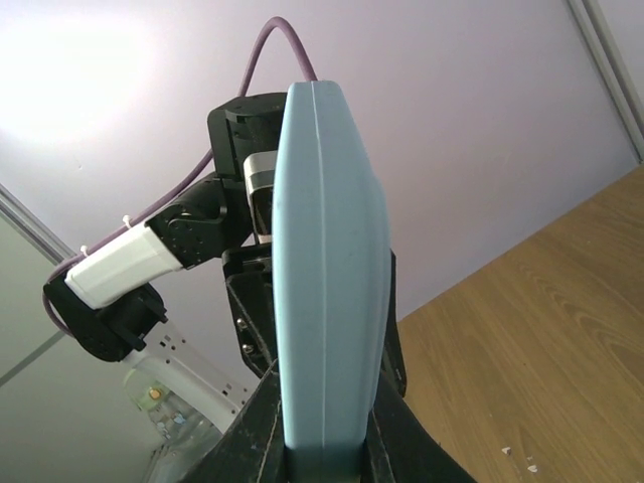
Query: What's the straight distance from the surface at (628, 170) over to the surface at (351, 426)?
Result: Around 0.89 m.
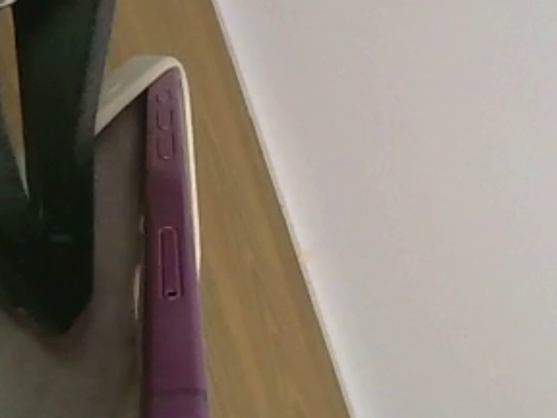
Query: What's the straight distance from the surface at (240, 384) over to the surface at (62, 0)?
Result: Around 0.36 m.
